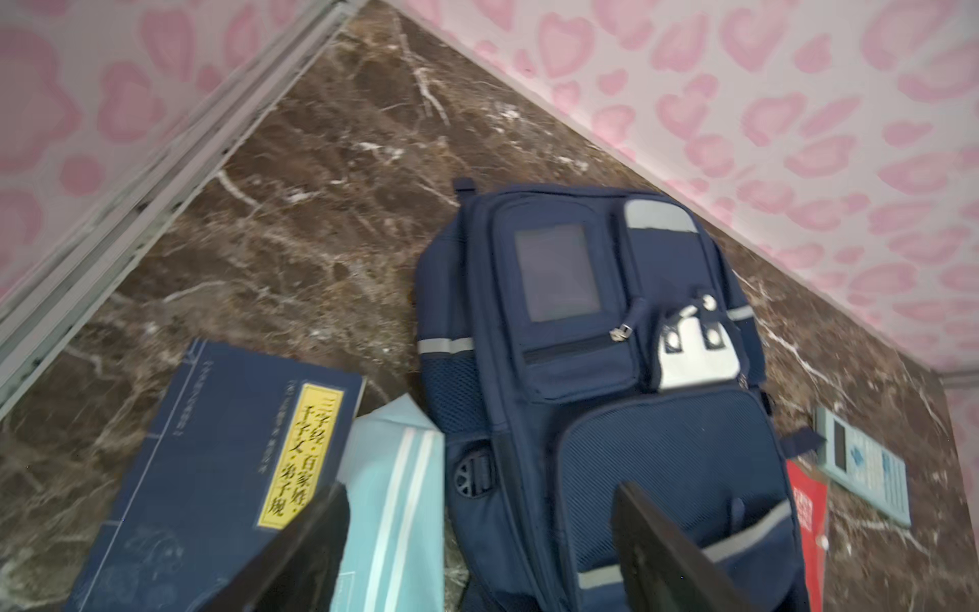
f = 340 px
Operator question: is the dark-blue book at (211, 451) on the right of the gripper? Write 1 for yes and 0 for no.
0
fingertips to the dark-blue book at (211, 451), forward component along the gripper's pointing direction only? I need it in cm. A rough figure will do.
11 centimetres from the fingertips.
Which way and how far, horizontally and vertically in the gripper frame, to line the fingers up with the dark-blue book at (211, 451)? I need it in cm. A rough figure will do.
It's 19 centimetres to the left and 11 centimetres down.
